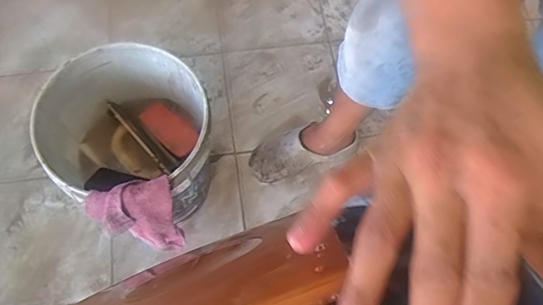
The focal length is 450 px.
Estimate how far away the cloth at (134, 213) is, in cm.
83.6
